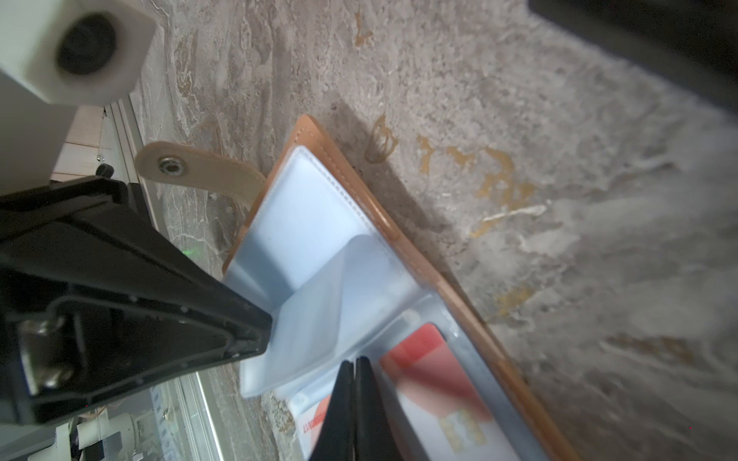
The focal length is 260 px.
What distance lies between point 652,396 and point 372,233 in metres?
0.075

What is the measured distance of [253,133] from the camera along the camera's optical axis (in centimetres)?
14.8

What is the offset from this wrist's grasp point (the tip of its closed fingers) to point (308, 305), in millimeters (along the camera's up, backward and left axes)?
(22, -7, 19)

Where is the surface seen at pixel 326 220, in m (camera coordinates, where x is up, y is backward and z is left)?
(0.002, -0.098, 0.011)

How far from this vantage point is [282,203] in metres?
0.105

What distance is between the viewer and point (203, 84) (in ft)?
0.611

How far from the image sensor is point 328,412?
0.068 meters

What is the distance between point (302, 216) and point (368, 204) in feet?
0.091

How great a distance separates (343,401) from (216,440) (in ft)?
0.606

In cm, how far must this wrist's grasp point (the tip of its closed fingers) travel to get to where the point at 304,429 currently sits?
4.2

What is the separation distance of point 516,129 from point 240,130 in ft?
0.478

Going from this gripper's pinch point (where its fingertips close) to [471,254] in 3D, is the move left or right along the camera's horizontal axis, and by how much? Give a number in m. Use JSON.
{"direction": "right", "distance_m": 0.034}

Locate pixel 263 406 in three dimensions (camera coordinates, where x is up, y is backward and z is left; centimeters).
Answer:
(-9.7, -14.9, 5.3)

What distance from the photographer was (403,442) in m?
0.060

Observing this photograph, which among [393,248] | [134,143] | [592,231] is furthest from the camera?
[134,143]

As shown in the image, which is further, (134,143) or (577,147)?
(134,143)

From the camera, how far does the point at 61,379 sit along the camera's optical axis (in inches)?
3.16

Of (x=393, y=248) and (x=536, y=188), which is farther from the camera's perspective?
(x=393, y=248)

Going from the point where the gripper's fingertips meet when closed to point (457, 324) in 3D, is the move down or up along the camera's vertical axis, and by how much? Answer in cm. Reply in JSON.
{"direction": "up", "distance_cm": 2.4}

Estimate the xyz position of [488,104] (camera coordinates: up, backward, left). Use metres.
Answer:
(0.033, -0.073, -0.038)

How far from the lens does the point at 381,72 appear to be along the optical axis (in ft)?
0.309

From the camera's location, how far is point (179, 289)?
87 mm

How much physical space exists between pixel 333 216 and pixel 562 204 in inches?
2.67

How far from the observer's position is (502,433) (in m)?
0.070

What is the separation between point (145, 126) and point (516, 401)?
0.370 metres

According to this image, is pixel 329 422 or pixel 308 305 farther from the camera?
pixel 308 305

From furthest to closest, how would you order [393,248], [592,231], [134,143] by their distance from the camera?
[134,143] → [393,248] → [592,231]
